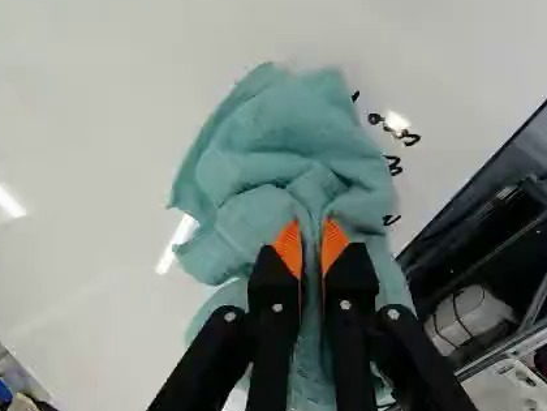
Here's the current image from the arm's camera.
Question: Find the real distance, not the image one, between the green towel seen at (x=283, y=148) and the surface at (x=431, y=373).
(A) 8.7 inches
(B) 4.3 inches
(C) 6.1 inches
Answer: (C) 6.1 inches

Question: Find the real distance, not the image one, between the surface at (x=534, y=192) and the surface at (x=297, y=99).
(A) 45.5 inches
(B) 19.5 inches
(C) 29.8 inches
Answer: (C) 29.8 inches

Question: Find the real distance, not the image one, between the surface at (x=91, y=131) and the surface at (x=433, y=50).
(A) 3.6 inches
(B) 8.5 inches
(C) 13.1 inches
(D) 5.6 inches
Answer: (C) 13.1 inches

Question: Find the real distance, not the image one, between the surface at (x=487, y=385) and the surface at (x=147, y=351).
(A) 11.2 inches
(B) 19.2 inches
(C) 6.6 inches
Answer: (B) 19.2 inches

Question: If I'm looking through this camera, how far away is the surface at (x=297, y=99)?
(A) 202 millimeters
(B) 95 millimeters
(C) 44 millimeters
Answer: (A) 202 millimeters

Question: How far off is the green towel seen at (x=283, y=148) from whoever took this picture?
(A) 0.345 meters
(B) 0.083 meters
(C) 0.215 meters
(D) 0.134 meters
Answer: (C) 0.215 meters

